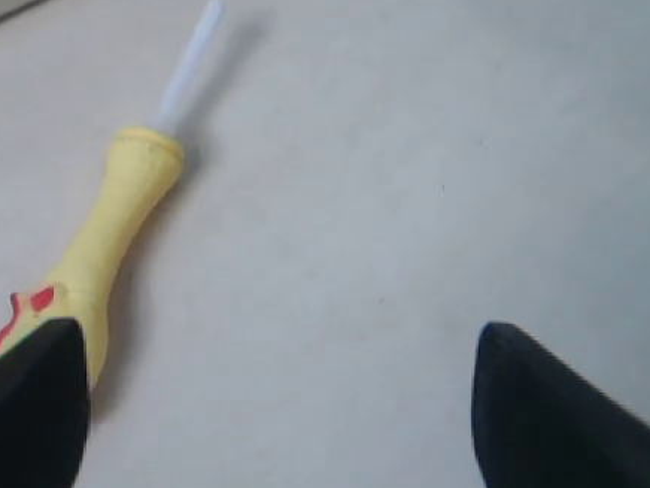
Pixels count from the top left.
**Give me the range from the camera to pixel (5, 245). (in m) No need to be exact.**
0.38 meters.

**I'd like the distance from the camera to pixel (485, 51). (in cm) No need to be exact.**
46 centimeters.

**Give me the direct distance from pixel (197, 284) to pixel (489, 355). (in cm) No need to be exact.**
28 centimeters.

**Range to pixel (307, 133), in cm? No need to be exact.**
43 centimeters.

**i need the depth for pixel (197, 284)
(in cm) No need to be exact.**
38 centimeters.

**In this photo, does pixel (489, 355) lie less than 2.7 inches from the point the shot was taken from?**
No.

